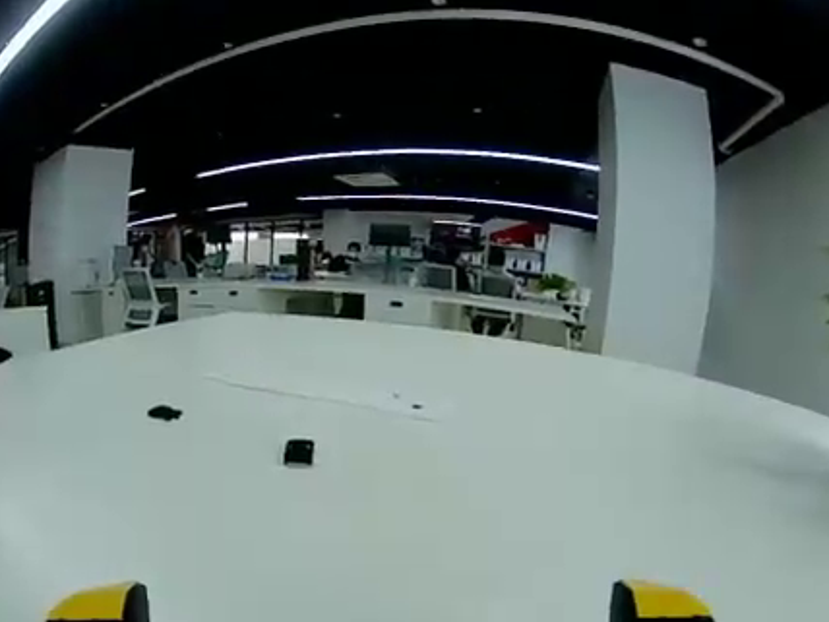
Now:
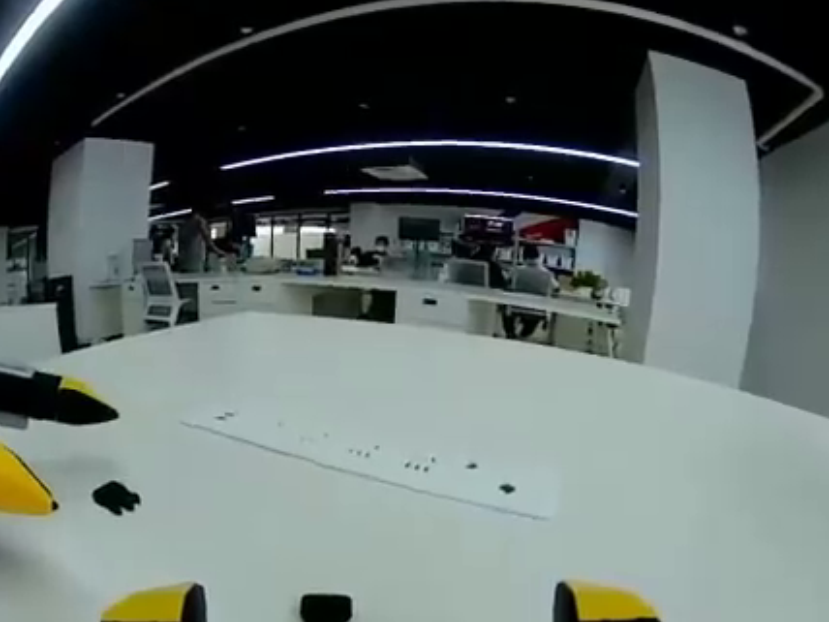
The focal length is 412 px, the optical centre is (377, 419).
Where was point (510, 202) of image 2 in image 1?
[479, 208]
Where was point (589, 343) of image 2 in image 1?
[557, 340]
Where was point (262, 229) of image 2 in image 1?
[236, 235]
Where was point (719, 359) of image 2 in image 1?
[675, 354]
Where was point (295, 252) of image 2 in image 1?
[269, 258]
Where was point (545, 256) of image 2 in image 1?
[514, 260]
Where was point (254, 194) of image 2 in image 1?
[229, 201]
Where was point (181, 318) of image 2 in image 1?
[159, 321]
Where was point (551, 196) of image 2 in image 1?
[519, 202]
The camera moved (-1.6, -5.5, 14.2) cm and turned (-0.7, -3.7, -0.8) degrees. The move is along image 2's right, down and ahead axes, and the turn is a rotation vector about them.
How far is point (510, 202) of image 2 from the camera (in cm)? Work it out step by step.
Same point in image 1: (479, 208)
Lens distortion: too large to triangulate
Depth ≈ 456.8 cm
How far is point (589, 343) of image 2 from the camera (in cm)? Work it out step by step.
Same point in image 1: (557, 340)
Lens distortion: too large to triangulate
Depth ≈ 369.8 cm
